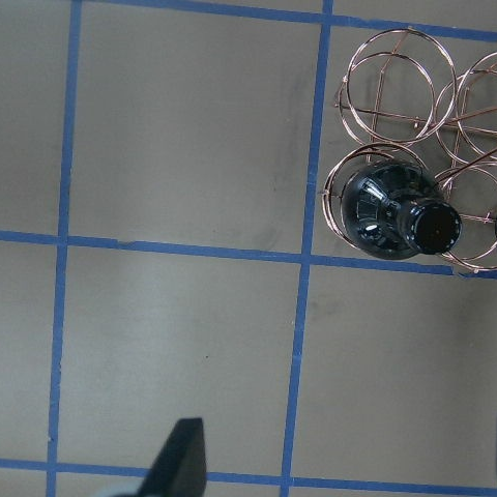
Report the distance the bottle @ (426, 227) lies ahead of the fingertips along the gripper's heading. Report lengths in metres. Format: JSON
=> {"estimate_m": 0.080}
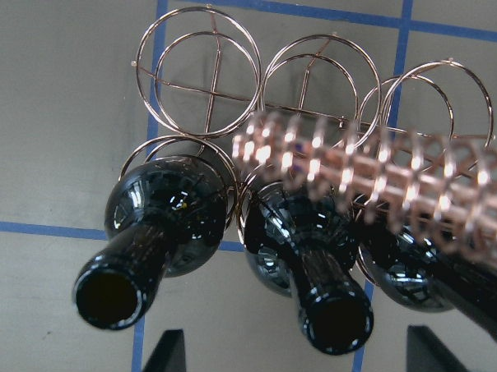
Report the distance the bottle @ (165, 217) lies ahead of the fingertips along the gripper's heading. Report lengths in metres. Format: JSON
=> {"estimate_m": 0.036}
